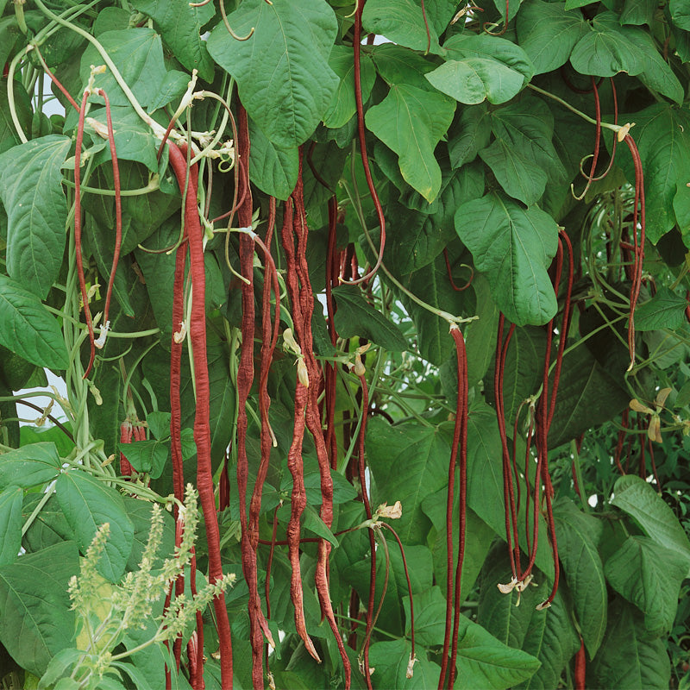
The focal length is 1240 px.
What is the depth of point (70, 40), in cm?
96.3
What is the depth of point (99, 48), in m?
0.89
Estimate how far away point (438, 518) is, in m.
1.16
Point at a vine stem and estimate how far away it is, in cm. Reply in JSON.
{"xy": [575, 109], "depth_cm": 105.0}
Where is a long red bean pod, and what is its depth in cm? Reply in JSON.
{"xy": [314, 417], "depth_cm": 95.6}
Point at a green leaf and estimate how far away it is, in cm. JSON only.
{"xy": [493, 482], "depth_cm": 116.9}
